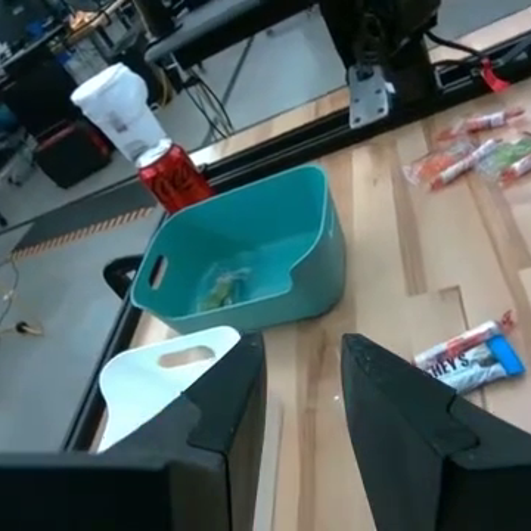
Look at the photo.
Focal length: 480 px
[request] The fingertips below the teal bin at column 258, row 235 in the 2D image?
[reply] yes
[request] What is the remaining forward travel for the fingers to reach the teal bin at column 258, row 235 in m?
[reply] ~0.420 metres
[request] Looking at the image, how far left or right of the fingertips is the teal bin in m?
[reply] left 0.014 metres
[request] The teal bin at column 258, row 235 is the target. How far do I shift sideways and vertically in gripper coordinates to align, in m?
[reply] left 0.014 metres, down 0.091 metres
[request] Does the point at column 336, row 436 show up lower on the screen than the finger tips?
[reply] yes
